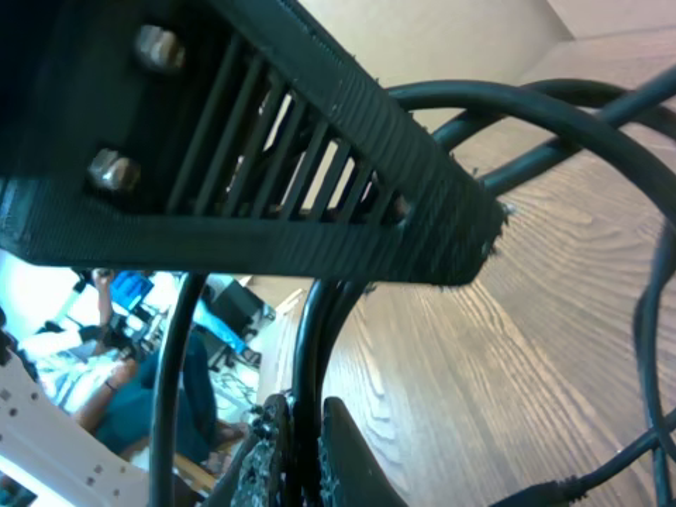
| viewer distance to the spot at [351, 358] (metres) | 0.631 |
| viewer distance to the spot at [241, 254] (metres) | 0.078 |
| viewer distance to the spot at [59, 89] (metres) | 0.068 |
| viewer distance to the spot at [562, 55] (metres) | 0.778 |
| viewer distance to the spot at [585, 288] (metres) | 0.403 |
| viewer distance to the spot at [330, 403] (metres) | 0.087 |
